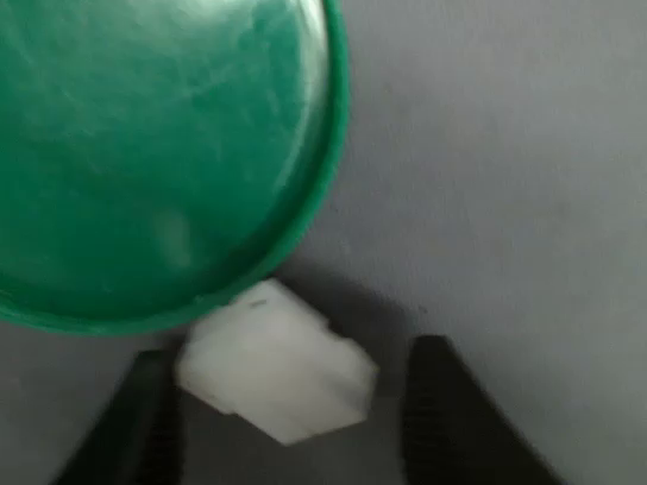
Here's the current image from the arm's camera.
The estimated width of the tiny white plastic terminal block at 262,360 is three centimetres.
The Euclidean distance from the round green plastic lid at 117,87 to the tiny white plastic terminal block at 262,360 measures five centimetres.
